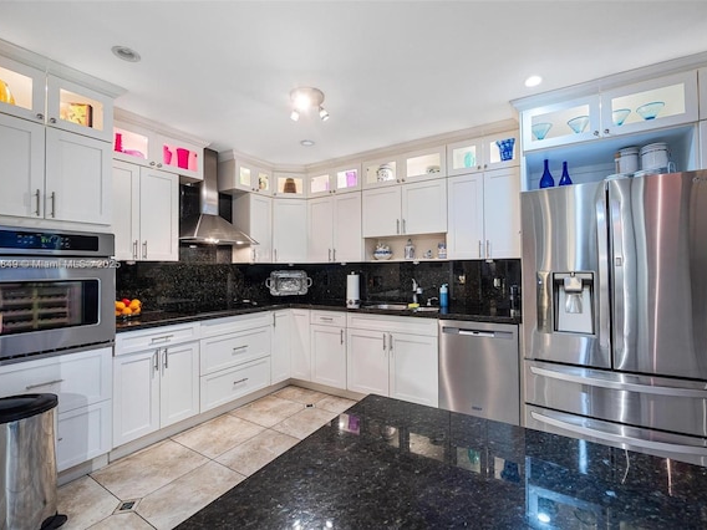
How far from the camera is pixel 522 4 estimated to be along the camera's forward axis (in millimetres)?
1607

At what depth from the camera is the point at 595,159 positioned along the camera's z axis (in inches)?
105

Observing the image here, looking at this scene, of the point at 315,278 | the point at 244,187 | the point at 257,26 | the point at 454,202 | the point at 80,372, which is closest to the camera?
the point at 257,26

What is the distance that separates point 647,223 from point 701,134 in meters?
0.66

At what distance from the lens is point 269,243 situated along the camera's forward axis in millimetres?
3917

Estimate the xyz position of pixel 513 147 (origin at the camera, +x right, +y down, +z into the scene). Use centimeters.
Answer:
(137, -101, 289)

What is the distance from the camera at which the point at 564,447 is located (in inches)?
32.9

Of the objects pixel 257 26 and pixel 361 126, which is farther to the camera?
pixel 361 126

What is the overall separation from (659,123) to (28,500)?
4.11 metres

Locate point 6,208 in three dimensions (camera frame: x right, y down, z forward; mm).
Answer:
(-1913, -314, 1915)

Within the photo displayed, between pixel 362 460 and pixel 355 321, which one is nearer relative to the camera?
pixel 362 460

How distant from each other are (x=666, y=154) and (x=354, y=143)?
242cm

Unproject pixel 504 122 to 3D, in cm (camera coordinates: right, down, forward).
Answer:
(129, -122, 288)

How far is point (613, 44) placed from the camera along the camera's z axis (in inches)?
74.5

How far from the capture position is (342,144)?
3424mm

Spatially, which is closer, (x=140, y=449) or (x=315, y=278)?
(x=140, y=449)

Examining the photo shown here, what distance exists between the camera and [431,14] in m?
1.68

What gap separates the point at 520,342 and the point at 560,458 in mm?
1913

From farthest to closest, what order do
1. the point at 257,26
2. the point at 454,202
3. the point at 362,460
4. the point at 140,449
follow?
1. the point at 454,202
2. the point at 140,449
3. the point at 257,26
4. the point at 362,460

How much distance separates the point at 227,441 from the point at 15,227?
1973mm

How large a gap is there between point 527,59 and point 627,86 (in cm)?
79

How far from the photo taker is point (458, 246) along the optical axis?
10.2 ft

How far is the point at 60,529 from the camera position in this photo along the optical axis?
1782 millimetres
